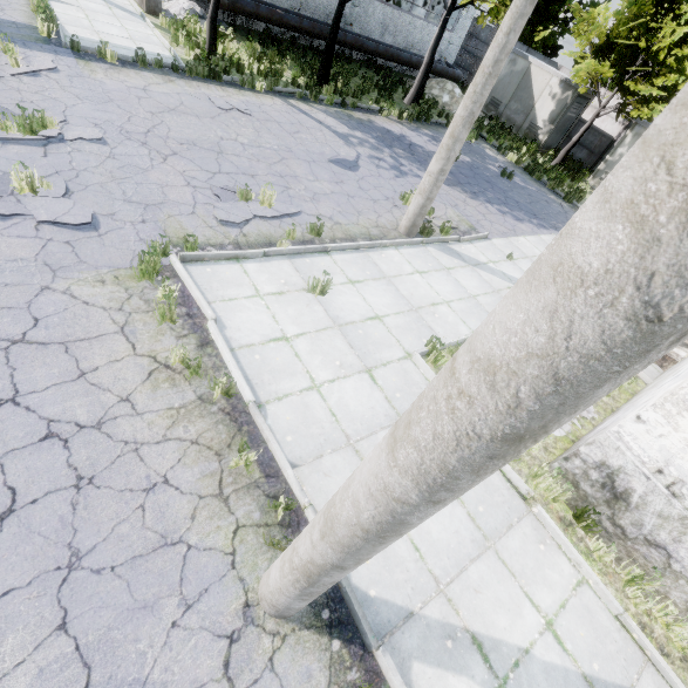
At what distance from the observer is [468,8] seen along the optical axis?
24047mm

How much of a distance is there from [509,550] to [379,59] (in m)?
27.3

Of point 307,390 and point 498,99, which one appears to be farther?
point 498,99

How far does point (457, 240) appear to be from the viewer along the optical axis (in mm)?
10635

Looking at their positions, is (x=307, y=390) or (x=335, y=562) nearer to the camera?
(x=335, y=562)

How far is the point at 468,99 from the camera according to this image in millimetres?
7741

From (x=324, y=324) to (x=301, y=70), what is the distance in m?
14.8

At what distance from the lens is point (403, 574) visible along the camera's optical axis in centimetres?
420

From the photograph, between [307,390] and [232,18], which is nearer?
[307,390]

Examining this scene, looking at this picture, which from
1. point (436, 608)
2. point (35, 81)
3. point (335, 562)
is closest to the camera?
point (335, 562)

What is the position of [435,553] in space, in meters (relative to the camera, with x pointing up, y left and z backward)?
(-2.57, -1.12, -4.48)

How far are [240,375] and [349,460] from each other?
1862 mm

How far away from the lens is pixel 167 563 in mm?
3568

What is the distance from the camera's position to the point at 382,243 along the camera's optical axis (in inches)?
350

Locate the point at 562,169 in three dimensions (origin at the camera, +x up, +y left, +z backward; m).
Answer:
(9.43, -11.82, -20.57)

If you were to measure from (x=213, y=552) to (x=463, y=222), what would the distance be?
11.1m

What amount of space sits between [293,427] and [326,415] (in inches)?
20.9

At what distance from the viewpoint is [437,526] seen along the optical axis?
4728 mm

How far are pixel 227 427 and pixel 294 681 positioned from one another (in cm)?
265

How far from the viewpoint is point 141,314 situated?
542cm

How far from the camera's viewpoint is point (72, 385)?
442 cm

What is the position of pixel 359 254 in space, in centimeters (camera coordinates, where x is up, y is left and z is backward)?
(197, -34, -844)

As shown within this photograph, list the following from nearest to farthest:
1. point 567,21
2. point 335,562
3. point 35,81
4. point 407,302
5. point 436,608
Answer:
point 335,562 → point 436,608 → point 407,302 → point 35,81 → point 567,21
